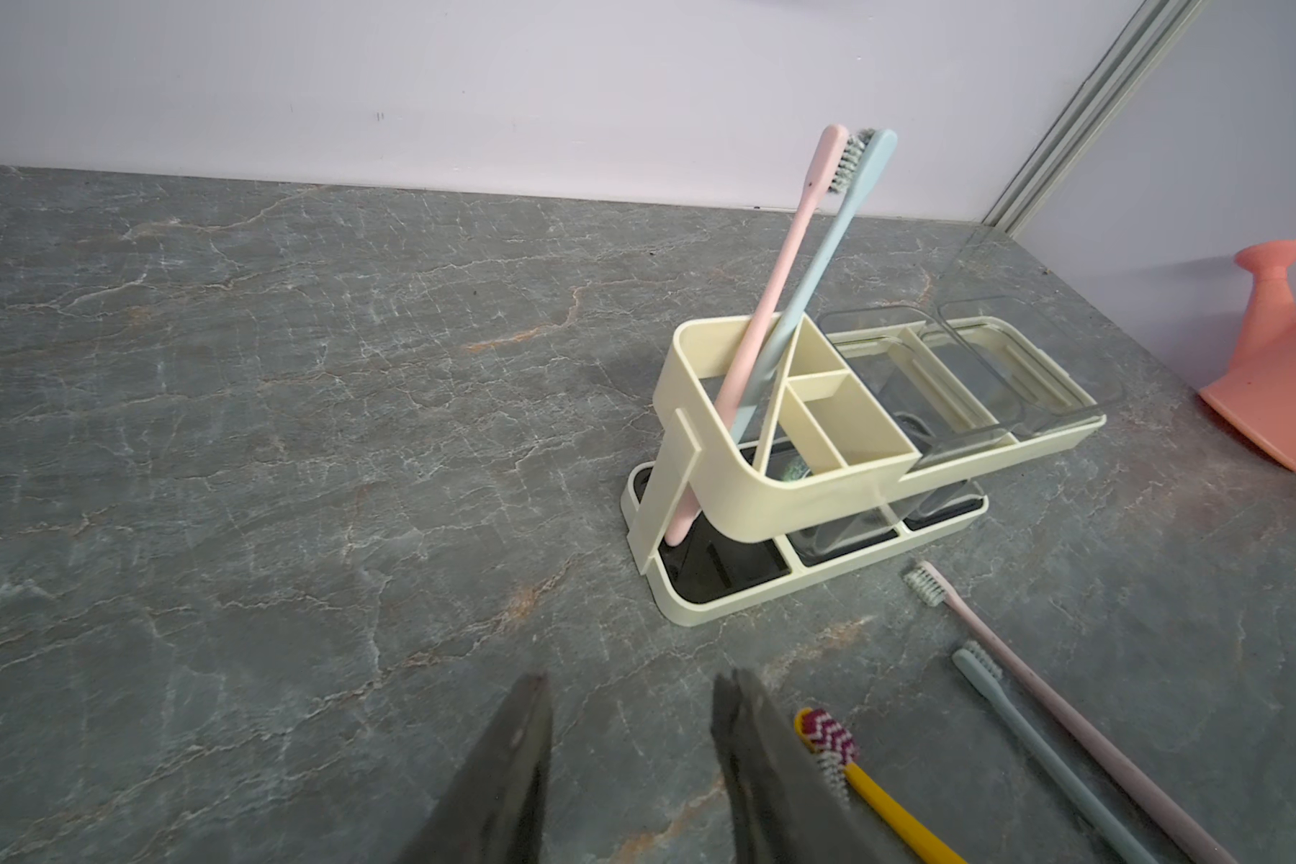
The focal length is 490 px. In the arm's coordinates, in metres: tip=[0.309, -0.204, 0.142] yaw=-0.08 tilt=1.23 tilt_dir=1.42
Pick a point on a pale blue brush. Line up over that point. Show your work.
Pale blue brush: at (882, 142)
Going straight down, the gripper lands at: (557, 801)
Gap right in the picture ≈ 0.087 m
Gap up in the picture ≈ 0.173 m
Picture right, in the arm's axes = (cos(yaw), sin(yaw)) = (cos(-0.08), sin(-0.08)) = (0.997, -0.080)
Picture up, in the arm's axes = (-sin(yaw), cos(yaw)) = (0.080, 0.997)
Move = gap right × picture right + gap up × picture up = 0.087 × (0.997, -0.080) + 0.173 × (0.080, 0.997) = (0.101, 0.166) m
New position = tip + move = (0.309, -0.204) + (0.101, 0.166) = (0.410, -0.038) m
Length of the move = √(0.101² + 0.166²) = 0.194 m
Already lined up (within 0.02 m)? 0.194 ≥ 0.02, so no
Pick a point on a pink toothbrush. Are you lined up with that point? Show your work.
Pink toothbrush: at (834, 136)
Going straight down, the gripper lands at: (557, 801)
Gap right in the picture ≈ 0.067 m
Gap up in the picture ≈ 0.169 m
Picture right, in the arm's axes = (cos(yaw), sin(yaw)) = (cos(-0.08), sin(-0.08)) = (0.997, -0.080)
Picture up, in the arm's axes = (-sin(yaw), cos(yaw)) = (0.080, 0.997)
Move = gap right × picture right + gap up × picture up = 0.067 × (0.997, -0.080) + 0.169 × (0.080, 0.997) = (0.080, 0.163) m
New position = tip + move = (0.309, -0.204) + (0.080, 0.163) = (0.389, -0.041) m
Length of the move = √(0.080² + 0.163²) = 0.182 m
Lined up (within 0.02 m)? 0.182 ≥ 0.02, so no
